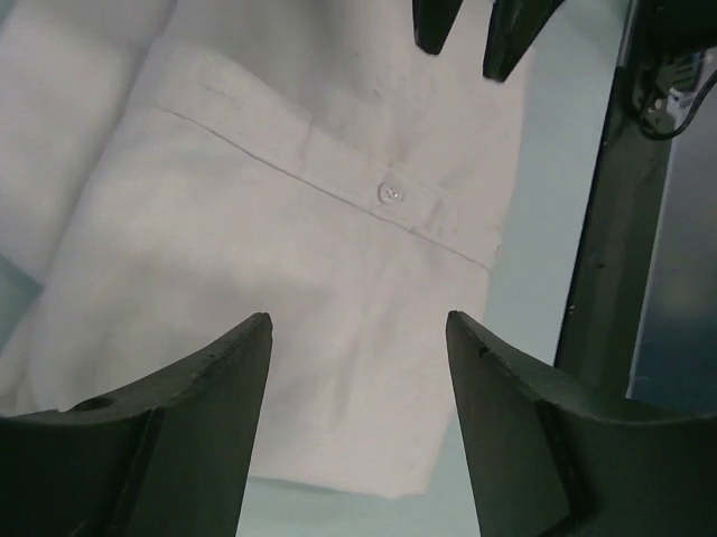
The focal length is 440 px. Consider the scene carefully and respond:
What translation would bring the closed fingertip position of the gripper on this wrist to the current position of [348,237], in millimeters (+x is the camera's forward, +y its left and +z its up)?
(68, 5, 35)

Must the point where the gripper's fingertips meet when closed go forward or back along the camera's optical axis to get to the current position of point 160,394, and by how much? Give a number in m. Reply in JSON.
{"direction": "back", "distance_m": 0.068}

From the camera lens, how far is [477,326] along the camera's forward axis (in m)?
0.13

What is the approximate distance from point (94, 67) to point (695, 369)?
64.8 cm

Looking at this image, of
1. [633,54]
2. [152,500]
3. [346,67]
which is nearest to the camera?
[152,500]

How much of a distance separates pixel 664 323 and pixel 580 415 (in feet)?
1.66

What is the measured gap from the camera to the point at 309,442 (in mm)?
201

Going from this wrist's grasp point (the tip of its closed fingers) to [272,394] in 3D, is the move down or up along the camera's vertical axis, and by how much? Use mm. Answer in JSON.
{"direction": "down", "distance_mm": 37}

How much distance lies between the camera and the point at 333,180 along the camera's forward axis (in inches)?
8.26

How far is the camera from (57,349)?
152 mm

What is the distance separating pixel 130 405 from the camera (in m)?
0.07

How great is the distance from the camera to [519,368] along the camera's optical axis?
9.4cm

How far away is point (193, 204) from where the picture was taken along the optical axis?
0.18 metres

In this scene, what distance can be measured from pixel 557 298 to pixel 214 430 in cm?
33.0

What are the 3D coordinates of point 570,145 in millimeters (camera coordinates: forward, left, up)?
(364, -175, 106)

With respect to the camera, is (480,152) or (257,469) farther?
(480,152)

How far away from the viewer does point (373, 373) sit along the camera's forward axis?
0.22 meters

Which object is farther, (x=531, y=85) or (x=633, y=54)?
(x=633, y=54)

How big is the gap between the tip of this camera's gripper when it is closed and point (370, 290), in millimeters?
73

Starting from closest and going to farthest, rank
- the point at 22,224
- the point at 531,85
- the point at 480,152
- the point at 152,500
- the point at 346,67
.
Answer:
the point at 152,500
the point at 22,224
the point at 346,67
the point at 480,152
the point at 531,85

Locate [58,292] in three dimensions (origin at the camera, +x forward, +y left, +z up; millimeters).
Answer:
(152, 106, -7)

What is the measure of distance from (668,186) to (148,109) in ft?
1.66

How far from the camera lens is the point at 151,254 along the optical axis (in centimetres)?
17.1

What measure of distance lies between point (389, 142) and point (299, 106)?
51mm

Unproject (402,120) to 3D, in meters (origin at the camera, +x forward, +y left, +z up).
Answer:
(0.235, -0.022, 0.082)
